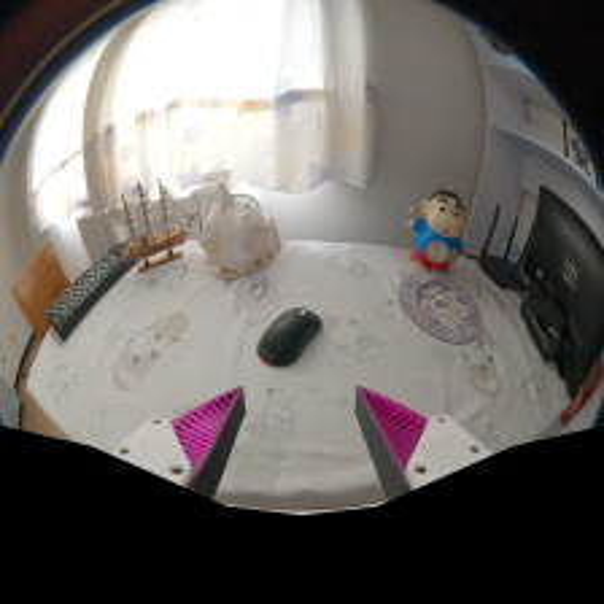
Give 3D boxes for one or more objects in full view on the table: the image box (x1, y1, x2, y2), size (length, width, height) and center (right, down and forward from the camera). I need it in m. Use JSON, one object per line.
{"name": "black computer mouse", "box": [256, 307, 324, 367], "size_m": [0.109, 0.059, 0.029], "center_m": [-0.019, 0.057, 0.376]}

